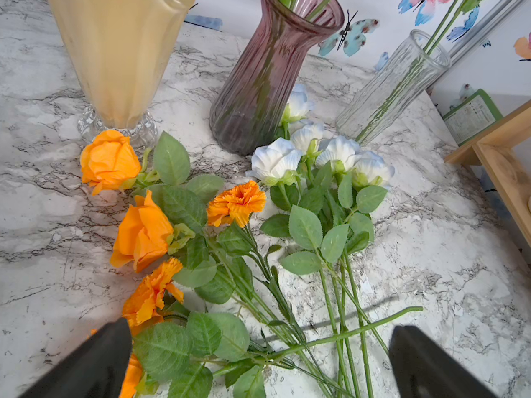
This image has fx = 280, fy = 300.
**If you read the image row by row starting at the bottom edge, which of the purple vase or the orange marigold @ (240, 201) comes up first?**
the orange marigold

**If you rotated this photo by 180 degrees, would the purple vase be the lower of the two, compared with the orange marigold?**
yes

